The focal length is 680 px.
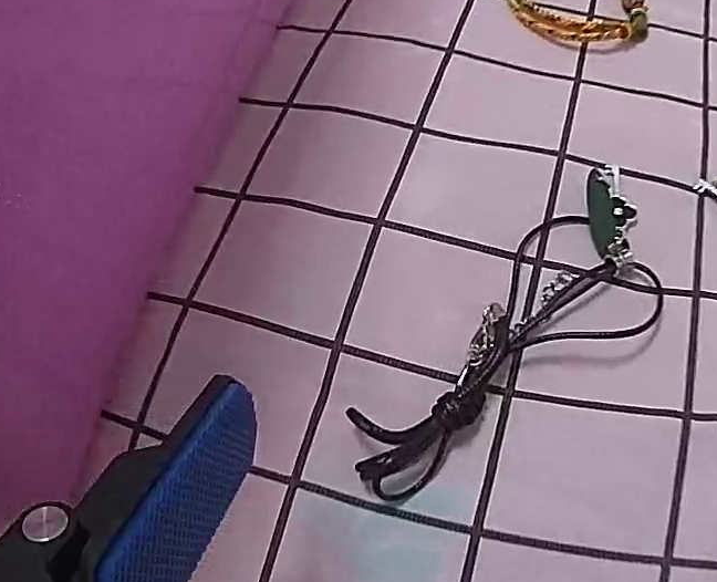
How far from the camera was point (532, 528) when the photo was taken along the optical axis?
0.15 metres

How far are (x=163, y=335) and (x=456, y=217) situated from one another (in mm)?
93

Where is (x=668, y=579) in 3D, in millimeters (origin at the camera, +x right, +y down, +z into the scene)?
(69, 72, 140)

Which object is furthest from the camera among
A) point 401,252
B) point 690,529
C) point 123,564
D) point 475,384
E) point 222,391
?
point 401,252

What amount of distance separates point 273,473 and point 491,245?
3.45 inches

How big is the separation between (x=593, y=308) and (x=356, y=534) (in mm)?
88

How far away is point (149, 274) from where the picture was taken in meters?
0.20

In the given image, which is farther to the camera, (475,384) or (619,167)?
(619,167)

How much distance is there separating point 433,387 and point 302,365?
3.5 cm

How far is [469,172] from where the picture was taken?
0.20m

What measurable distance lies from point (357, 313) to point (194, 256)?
0.180ft

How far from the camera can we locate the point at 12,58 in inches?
4.61

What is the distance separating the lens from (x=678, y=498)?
5.85 inches

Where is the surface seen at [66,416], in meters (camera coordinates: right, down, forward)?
(-0.078, 0.034, 0.166)

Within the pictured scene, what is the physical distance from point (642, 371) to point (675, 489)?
0.03 meters

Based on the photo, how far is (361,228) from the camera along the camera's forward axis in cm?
19.9

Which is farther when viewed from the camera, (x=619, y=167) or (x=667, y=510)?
(x=619, y=167)

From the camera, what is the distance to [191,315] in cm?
19.3

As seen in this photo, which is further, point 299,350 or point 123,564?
point 299,350

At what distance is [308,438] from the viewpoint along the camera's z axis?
0.17 meters

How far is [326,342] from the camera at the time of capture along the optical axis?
18.4 centimetres

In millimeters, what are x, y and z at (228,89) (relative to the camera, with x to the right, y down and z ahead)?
(-46, -66, 219)

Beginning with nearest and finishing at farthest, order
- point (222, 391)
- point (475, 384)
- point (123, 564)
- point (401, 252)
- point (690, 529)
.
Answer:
point (123, 564) → point (222, 391) → point (690, 529) → point (475, 384) → point (401, 252)
